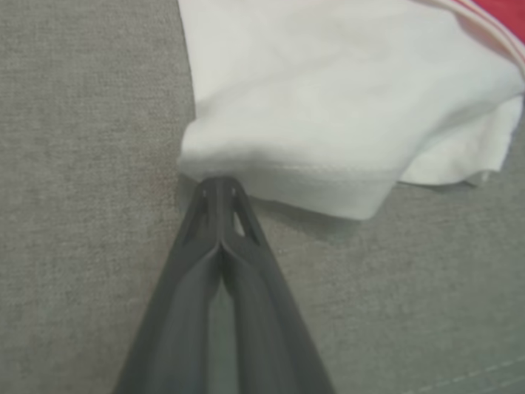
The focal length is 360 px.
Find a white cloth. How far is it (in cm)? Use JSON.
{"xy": [359, 92], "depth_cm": 10.5}
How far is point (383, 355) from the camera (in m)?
0.102
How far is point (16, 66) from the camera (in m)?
0.116
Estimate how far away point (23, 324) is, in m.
0.089
